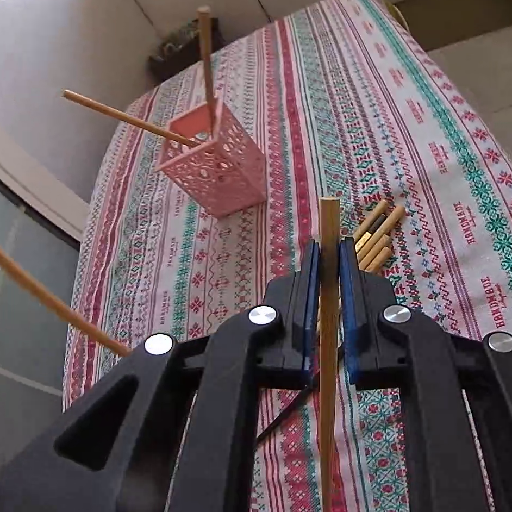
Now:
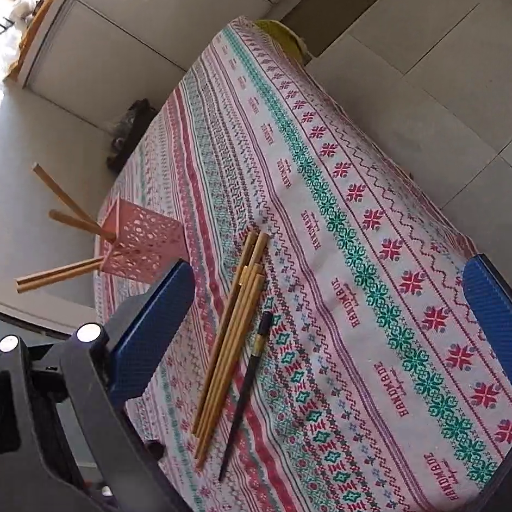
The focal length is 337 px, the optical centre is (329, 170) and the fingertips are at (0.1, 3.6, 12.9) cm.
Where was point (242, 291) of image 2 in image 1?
[358, 257]
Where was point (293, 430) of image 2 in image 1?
[384, 425]
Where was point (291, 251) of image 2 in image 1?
[434, 237]
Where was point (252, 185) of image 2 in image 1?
[389, 153]
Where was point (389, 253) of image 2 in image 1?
out of view
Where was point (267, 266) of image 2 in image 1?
[396, 241]
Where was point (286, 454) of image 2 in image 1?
[363, 451]
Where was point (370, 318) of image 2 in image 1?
out of view
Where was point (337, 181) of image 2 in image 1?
[501, 188]
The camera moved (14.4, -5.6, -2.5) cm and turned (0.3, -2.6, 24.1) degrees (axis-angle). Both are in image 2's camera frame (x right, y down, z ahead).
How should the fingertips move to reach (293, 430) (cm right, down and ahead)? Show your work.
Match in image 1: (384, 425)
Lens distortion: too large to triangulate
Depth by eye ≈ 20.1 cm
Right of the camera ≈ -2.7 cm
Down from the camera ≈ 20.1 cm
From the fingertips = (right, down, depth) - fingertips = (-2.7, 20.1, 20.1) - (0.1, 3.6, 12.9) = (-2.8, 16.5, 7.2) cm
If I closed now, would that point be between the fingertips? no
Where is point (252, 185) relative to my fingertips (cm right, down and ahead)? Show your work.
Match in image 1: (389, 153)
Lens distortion: small
Without the rotation = (389, 153) rotated by (-0.3, 2.6, -24.1) degrees = (392, 128)
Parallax in x = 392 - 252 = 140 px
Pixels from centre = 392 - 329 = 63 px
Depth = (focal length · move right - pixels from centre · move ahead) / parallax = (337 · 14.4 - 63 · (-2.5)) / 140 = (4852.8 - (-157.5)) / 140 = 5010.3 / 140 = 35.8 cm
Right of the camera = (x - centre x) · depth / focal length = (252 - 329) · 35.8 / 337 = -8.2 cm
Down from the camera = (y - centre y) · depth / focal length = (185 - 170) · 35.8 / 337 = 1.6 cm
From the fingertips = (right, down, depth) - fingertips = (-8.2, 1.6, 35.8) - (0.1, 3.6, 12.9) = (-8.3, -2.0, 22.9) cm
If I closed now, would that point be between the fingertips? no
